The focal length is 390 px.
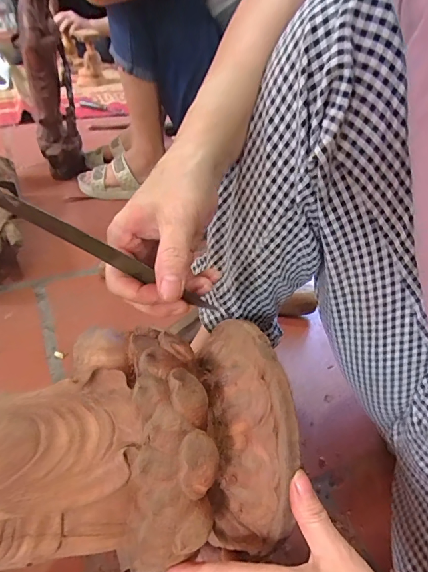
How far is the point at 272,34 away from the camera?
1.063 feet

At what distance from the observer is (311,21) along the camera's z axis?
0.932 ft

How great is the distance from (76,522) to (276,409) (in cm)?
16.1

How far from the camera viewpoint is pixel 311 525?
23.9cm

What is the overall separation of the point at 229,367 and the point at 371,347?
0.145 m

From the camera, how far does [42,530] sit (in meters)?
0.236

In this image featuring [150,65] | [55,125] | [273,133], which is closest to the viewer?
[273,133]

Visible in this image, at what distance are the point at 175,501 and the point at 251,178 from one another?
0.844ft

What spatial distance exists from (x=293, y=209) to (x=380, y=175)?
6.6 centimetres

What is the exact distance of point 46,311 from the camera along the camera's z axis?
64.9cm

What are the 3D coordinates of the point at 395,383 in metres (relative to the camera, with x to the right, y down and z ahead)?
(0.175, 0.096, 0.371)

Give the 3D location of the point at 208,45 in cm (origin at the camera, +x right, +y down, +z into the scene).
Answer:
(-1.4, -45.6, 83.3)

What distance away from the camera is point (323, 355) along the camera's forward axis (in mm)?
613

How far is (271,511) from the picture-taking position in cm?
26.3

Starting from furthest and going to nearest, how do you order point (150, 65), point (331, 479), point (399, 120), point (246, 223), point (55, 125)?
point (55, 125), point (150, 65), point (331, 479), point (246, 223), point (399, 120)

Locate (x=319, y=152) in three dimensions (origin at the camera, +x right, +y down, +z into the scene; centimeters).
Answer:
(7.0, -8.6, 27.8)

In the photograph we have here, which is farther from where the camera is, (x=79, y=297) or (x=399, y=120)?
(x=79, y=297)

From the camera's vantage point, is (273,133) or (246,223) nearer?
(273,133)

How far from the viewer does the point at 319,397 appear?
1.799ft

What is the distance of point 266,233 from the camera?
34.5cm

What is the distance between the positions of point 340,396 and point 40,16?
90.7 cm

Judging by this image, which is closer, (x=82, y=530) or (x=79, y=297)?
(x=82, y=530)

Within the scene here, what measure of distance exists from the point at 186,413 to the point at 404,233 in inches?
8.38
